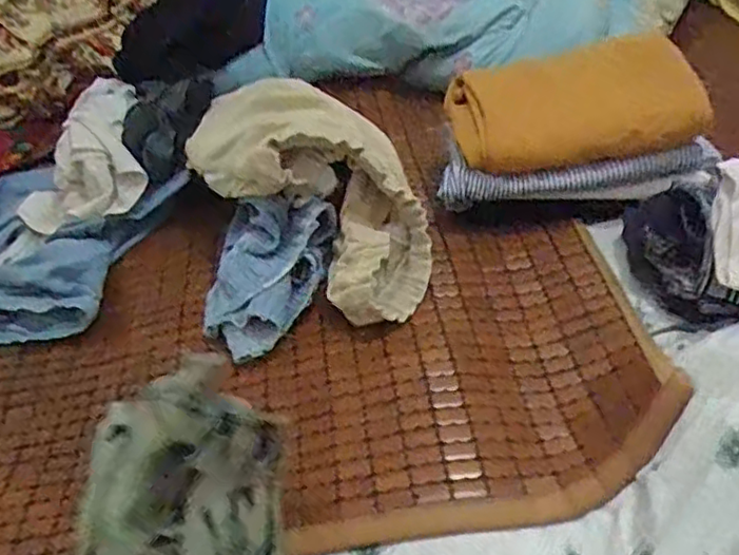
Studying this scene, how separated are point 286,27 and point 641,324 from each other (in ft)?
2.38

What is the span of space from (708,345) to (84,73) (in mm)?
1125

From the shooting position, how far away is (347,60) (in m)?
1.02

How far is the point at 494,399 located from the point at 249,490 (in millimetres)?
245

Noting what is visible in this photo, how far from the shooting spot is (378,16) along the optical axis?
104.5 cm

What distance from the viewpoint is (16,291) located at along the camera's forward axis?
0.73 metres

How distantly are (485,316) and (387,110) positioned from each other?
42.2 centimetres

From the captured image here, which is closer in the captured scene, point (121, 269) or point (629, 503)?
point (629, 503)

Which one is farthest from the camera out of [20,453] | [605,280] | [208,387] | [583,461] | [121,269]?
[121,269]

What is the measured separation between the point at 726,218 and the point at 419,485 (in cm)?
33.4

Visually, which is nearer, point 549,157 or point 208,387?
point 208,387

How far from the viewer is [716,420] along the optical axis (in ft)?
1.44

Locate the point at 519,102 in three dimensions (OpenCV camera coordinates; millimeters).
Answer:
(159, -186, 736)

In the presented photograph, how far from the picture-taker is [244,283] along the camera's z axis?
25.90 inches

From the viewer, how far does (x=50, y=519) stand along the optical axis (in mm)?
540

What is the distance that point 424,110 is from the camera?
977 millimetres

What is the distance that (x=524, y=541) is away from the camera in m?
0.49

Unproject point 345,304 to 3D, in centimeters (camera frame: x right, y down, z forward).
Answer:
(-2.3, 2.5, 64.8)

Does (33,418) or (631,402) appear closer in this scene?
(631,402)

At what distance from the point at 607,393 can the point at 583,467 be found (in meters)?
0.08

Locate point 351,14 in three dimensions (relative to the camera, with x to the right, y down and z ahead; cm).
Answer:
(-2.7, -40.0, 105.1)

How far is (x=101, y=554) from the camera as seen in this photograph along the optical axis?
343 mm

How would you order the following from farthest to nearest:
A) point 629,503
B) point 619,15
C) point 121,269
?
point 619,15 > point 121,269 > point 629,503
